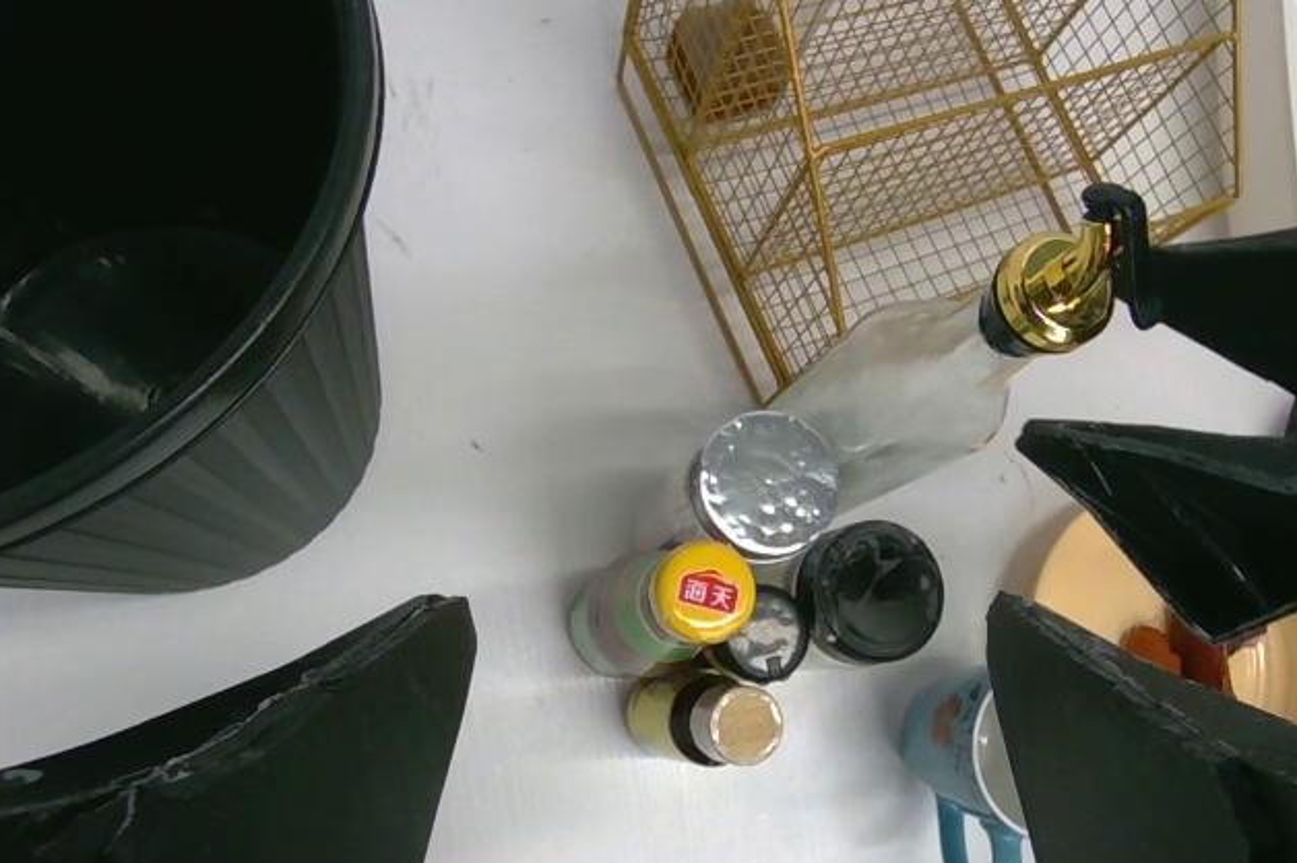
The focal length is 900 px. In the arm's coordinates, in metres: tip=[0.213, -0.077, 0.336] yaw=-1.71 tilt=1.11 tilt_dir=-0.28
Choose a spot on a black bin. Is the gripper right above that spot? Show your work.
Black bin: pixel (118, 397)
Where the gripper would land: (562, 671)
Gap right in the image ≈ -0.213 m
Gap up in the image ≈ 0.125 m
Image right, in the arm's axes = (cos(yaw), sin(yaw)) = (cos(-1.71), sin(-1.71)) = (-0.139, -0.990)
Image up, in the arm's axes = (-sin(yaw), cos(yaw)) = (0.990, -0.139)
Move = gap right · image right + gap up · image up = -0.213 · (-0.139, -0.990) + 0.125 · (0.990, -0.139) = (0.153, 0.193) m
Target = tip + move = (0.213, -0.077) + (0.153, 0.193) = (0.366, 0.116) m
Distance to move = √(0.153² + 0.193²) = 0.246 m
Lined up (within 0.02 m)? 0.246 ≥ 0.02, so no
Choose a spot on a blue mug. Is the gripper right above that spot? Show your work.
Blue mug: pixel (951, 738)
Where the gripper would land: (562, 671)
Gap right in the image ≈ 0.171 m
Gap up in the image ≈ -0.032 m
Image right, in the arm's axes = (cos(yaw), sin(yaw)) = (cos(-1.71), sin(-1.71)) = (-0.139, -0.990)
Image up, in the arm's axes = (-sin(yaw), cos(yaw)) = (0.990, -0.139)
Move = gap right · image right + gap up · image up = 0.171 · (-0.139, -0.990) + (-0.032) · (0.990, -0.139) = (-0.055, -0.165) m
Target = tip + move = (0.213, -0.077) + (-0.055, -0.165) = (0.158, -0.242) m
Distance to move = √((-0.055)² + (-0.165)²) = 0.174 m
Lined up (within 0.02 m)? 0.174 ≥ 0.02, so no
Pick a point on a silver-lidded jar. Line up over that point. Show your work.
Silver-lidded jar: pixel (750, 496)
Where the gripper would land: (562, 671)
Gap right in the image ≈ 0.055 m
Gap up in the image ≈ 0.061 m
Image right, in the arm's axes = (cos(yaw), sin(yaw)) = (cos(-1.71), sin(-1.71)) = (-0.139, -0.990)
Image up, in the arm's axes = (-sin(yaw), cos(yaw)) = (0.990, -0.139)
Move = gap right · image right + gap up · image up = 0.055 · (-0.139, -0.990) + 0.061 · (0.990, -0.139) = (0.053, -0.063) m
Target = tip + move = (0.213, -0.077) + (0.053, -0.063) = (0.266, -0.140) m
Distance to move = √(0.053² + (-0.063)²) = 0.082 m
Lined up before the move (within 0.02 m)? 0.082 ≥ 0.02, so no
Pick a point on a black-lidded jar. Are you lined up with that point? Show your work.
Black-lidded jar: pixel (872, 572)
Where the gripper would land: (562, 671)
Gap right in the image ≈ 0.120 m
Gap up in the image ≈ 0.039 m
Image right, in the arm's axes = (cos(yaw), sin(yaw)) = (cos(-1.71), sin(-1.71)) = (-0.139, -0.990)
Image up, in the arm's axes = (-sin(yaw), cos(yaw)) = (0.990, -0.139)
Move = gap right · image right + gap up · image up = 0.120 · (-0.139, -0.990) + 0.039 · (0.990, -0.139) = (0.022, -0.124) m
Target = tip + move = (0.213, -0.077) + (0.022, -0.124) = (0.235, -0.201) m
Distance to move = √(0.022² + (-0.124)²) = 0.126 m
Lined up (within 0.02 m)? 0.126 ≥ 0.02, so no
